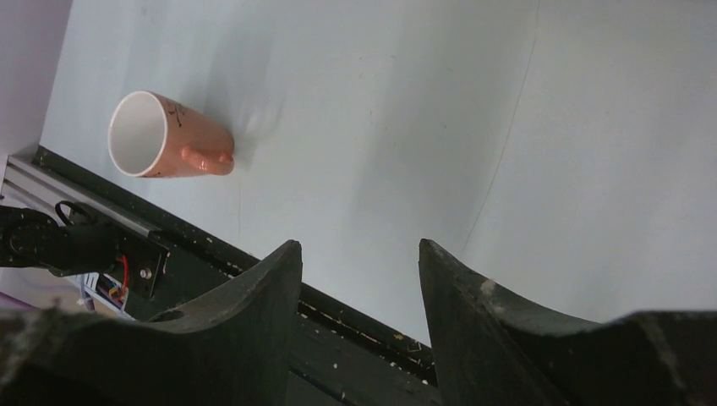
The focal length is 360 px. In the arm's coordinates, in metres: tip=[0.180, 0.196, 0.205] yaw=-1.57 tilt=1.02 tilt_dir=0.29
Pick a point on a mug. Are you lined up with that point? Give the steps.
Mug: at (167, 143)
Spot straight below the gripper: (452, 236)
Error right in the image ≈ -0.231 m
Error up in the image ≈ 0.085 m
Image right, in the arm's axes = (cos(yaw), sin(yaw)) = (cos(-1.57), sin(-1.57)) = (0.001, -1.000)
Image up, in the arm's axes = (-sin(yaw), cos(yaw)) = (1.000, 0.001)
Move = error right * image right + error up * image up = -0.231 * (0.001, -1.000) + 0.085 * (1.000, 0.001) = (0.085, 0.231) m
Target = tip + move = (0.180, 0.196) + (0.085, 0.231) = (0.265, 0.427) m
Distance to move = sqrt(0.085^2 + 0.231^2) = 0.246 m
Lined up (within 0.02 m)? 0.246 >= 0.02, so no
